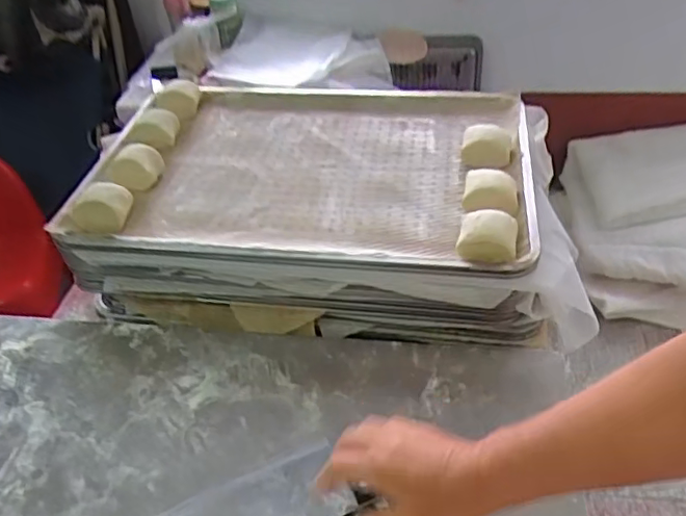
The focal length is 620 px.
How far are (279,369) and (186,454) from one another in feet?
0.43

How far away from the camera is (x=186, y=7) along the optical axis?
1.95 metres

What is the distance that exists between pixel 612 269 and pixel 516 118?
0.97 meters

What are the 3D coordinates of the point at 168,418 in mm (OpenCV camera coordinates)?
(-185, 171, 654)

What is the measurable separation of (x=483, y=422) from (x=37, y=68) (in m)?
1.66

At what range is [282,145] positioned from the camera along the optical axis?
912 mm

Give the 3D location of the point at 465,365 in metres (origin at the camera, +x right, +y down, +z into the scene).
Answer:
(0.134, 0.118, 0.675)

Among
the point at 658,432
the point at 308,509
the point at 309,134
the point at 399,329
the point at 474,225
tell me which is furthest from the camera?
the point at 309,134

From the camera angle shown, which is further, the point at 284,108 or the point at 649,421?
the point at 284,108

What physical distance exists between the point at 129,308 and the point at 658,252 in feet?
4.74

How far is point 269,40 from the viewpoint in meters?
1.90

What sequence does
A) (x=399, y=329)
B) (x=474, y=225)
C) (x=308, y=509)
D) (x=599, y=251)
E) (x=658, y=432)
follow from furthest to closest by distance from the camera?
(x=599, y=251) → (x=399, y=329) → (x=474, y=225) → (x=308, y=509) → (x=658, y=432)

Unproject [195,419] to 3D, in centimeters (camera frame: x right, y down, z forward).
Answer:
(-15.6, 17.1, 65.2)

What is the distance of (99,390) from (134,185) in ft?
0.94

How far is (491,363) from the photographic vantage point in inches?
26.64

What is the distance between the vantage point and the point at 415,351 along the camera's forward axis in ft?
2.30

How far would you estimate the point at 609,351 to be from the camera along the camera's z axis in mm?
1617

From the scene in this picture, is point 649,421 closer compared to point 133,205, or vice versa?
point 649,421

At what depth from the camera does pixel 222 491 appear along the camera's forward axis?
0.58 metres

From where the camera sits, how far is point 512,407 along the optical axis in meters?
0.63

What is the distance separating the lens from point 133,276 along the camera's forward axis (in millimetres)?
770

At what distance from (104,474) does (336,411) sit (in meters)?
0.24

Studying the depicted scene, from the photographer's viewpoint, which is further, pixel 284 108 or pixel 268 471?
pixel 284 108
